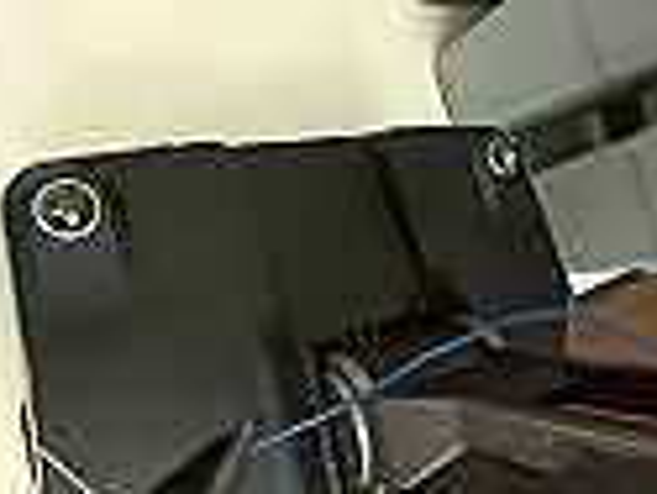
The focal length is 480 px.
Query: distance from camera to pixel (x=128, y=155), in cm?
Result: About 46.0 centimetres
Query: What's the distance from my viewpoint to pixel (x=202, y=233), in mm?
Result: About 469 millimetres
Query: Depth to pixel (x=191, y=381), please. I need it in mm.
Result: About 434 millimetres
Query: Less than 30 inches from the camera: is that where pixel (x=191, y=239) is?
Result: Yes
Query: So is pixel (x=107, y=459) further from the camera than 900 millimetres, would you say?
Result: No
